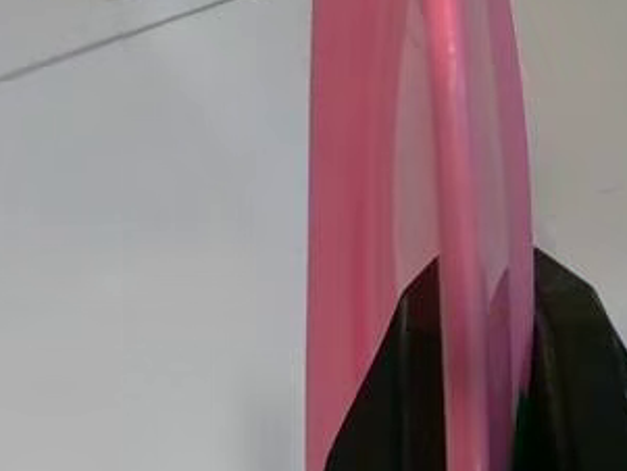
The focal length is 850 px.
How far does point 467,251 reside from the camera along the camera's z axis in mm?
62

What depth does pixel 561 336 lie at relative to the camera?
80 millimetres

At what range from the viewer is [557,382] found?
2.94 inches

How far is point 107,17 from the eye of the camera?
0.85m

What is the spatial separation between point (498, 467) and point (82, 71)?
2.679ft

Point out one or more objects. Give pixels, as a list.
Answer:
- pink plate [411,78]

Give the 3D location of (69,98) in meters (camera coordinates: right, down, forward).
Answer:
(-0.232, -0.132, 0.816)

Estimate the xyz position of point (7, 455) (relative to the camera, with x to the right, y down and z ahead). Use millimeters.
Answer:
(-237, 170, 689)

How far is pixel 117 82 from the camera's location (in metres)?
0.82

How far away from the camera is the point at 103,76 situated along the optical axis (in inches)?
32.58

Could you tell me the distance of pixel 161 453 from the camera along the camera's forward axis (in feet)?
2.29

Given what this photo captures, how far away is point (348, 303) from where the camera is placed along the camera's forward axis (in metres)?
0.18
